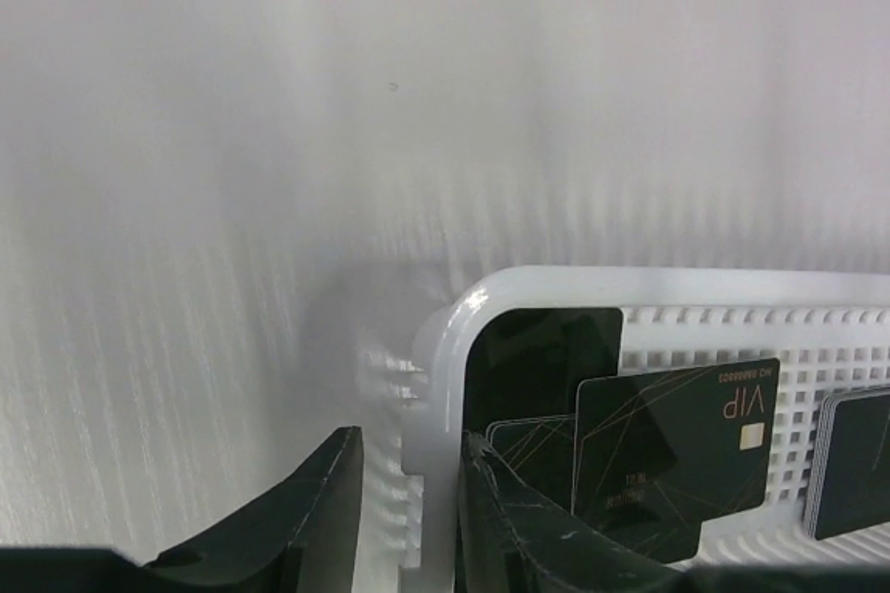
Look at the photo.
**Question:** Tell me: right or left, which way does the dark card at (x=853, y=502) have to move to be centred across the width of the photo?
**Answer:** Left.

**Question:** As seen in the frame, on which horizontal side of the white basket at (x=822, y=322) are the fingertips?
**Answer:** Left.

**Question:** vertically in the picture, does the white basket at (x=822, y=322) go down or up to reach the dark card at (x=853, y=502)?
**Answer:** Down.

